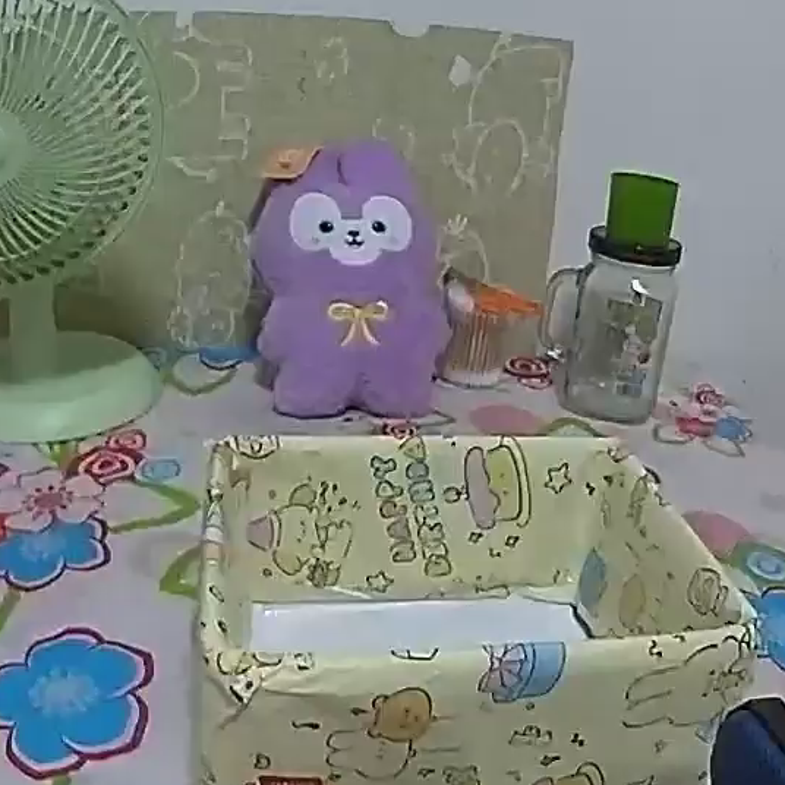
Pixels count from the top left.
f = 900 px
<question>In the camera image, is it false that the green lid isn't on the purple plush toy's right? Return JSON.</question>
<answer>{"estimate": "yes"}</answer>
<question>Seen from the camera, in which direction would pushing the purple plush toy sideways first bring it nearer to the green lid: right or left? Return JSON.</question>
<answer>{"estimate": "right"}</answer>
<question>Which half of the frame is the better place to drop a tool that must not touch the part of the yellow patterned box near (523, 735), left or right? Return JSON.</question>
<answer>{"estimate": "left"}</answer>
